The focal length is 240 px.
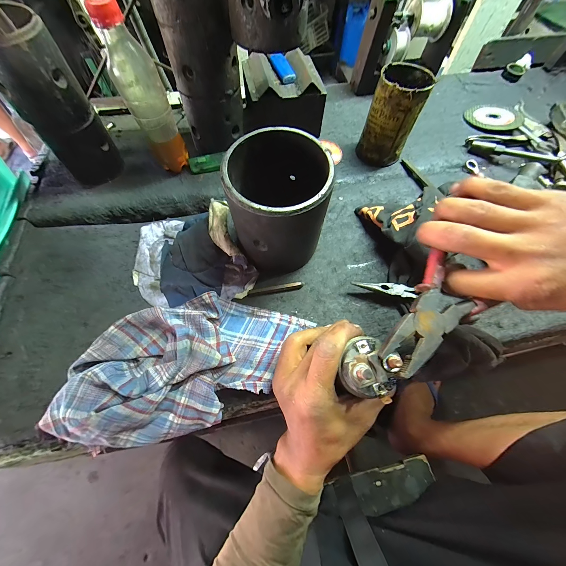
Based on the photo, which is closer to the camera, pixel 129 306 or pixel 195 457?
pixel 129 306

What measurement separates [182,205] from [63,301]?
205mm

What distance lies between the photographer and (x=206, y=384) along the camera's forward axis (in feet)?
0.834

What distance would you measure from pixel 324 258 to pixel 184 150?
28.5 centimetres

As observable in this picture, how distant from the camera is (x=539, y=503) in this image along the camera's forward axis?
26.2 centimetres

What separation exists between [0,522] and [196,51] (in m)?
1.556

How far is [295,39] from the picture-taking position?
0.279m

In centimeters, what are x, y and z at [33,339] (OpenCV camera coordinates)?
(-29.2, 6.6, 28.6)

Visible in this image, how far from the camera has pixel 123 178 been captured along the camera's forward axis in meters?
0.398

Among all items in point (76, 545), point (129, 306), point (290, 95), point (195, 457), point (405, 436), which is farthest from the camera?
point (76, 545)

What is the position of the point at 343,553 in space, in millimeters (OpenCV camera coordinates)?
(80, 361, 326)

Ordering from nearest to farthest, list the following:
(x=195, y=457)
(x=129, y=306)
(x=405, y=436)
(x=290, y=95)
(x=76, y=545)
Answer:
(x=129, y=306) → (x=290, y=95) → (x=195, y=457) → (x=405, y=436) → (x=76, y=545)

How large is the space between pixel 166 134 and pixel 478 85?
27.71 inches

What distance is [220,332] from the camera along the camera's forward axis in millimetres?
292

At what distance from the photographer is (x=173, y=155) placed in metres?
0.385

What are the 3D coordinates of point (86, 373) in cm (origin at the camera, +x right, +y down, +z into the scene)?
(-19.4, 8.9, 24.1)

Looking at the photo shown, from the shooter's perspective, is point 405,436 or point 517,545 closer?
point 517,545

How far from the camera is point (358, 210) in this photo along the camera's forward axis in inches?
14.41

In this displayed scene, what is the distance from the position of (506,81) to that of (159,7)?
75.3 cm

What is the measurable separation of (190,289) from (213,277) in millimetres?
32

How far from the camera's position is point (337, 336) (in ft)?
0.682

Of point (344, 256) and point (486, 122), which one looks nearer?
point (344, 256)

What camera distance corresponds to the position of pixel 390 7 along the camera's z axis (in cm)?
39.6
